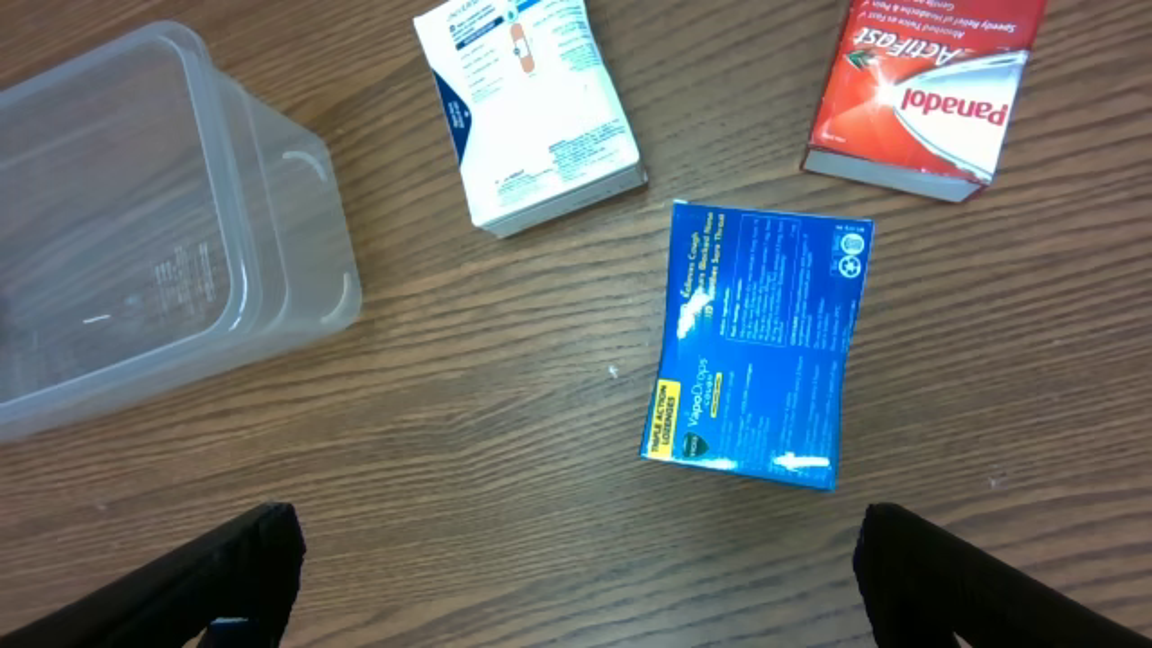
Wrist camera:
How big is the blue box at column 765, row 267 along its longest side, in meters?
Roughly 0.107 meters
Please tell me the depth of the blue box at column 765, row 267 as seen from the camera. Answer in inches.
Roughly 9.4 inches
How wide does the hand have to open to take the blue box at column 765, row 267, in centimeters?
Roughly 7.2 centimeters
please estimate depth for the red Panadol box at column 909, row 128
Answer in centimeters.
Roughly 23.2 centimeters
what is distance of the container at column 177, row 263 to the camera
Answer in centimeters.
Roughly 34.2 centimeters
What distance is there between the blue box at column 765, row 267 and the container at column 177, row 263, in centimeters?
Roughly 32.9 centimeters
